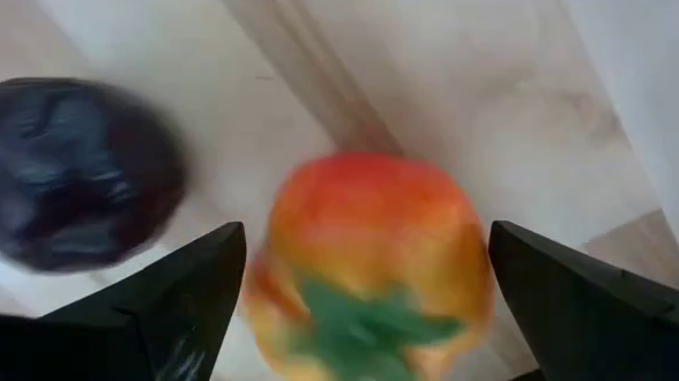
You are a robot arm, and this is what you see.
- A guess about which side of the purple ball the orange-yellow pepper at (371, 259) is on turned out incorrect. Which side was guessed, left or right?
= left
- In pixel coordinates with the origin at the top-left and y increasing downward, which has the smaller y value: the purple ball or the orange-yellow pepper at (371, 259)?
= the purple ball
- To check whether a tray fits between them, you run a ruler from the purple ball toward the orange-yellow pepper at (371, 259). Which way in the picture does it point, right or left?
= right
